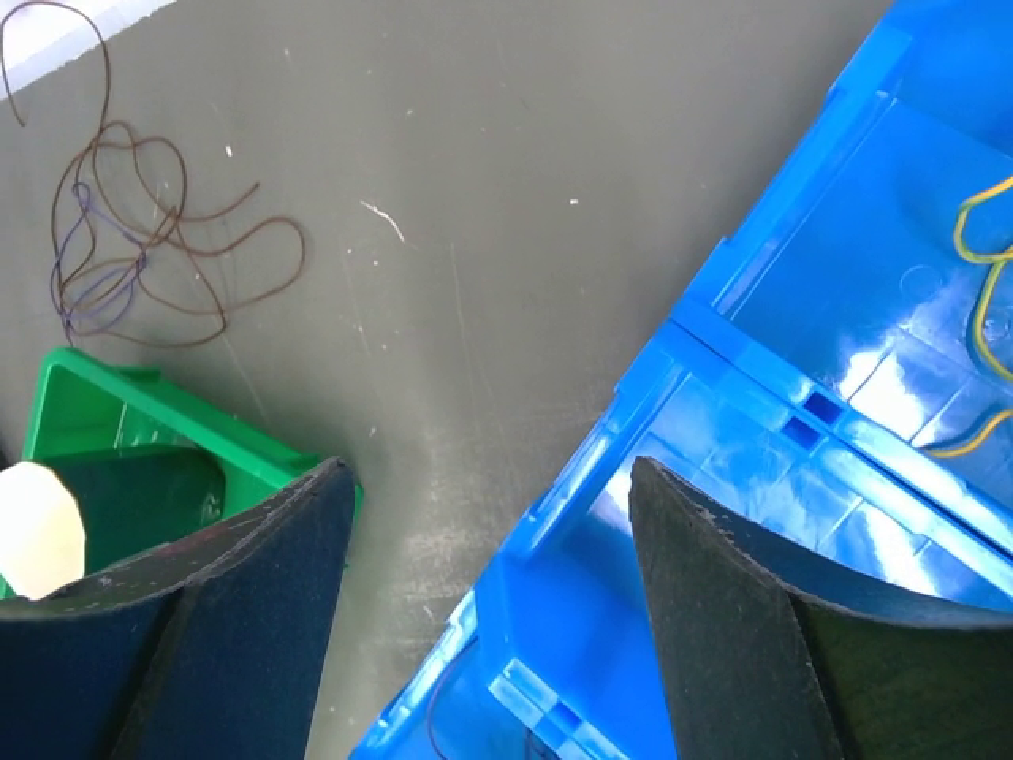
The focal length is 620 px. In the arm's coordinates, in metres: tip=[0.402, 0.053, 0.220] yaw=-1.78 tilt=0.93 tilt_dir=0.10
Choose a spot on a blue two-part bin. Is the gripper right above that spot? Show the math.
Blue two-part bin: pixel (811, 357)
Going straight down, the gripper lands at: (613, 427)
Offset right in the image ≈ 0.088 m
Offset up in the image ≈ 0.035 m
Image right, in the arm's axes = (cos(yaw), sin(yaw)) = (cos(-1.78), sin(-1.78)) = (-0.208, -0.978)
Image up, in the arm's axes = (-sin(yaw), cos(yaw)) = (0.978, -0.208)
Move = offset right × image right + offset up × image up = 0.088 × (-0.208, -0.978) + 0.035 × (0.978, -0.208) = (0.016, -0.093) m
Goal = tip + move = (0.402, 0.053) + (0.016, -0.093) = (0.418, -0.040) m
Distance to move = √(0.016² + (-0.093)²) = 0.094 m
Lined up (within 0.02 m)? 0.094 ≥ 0.02, so no
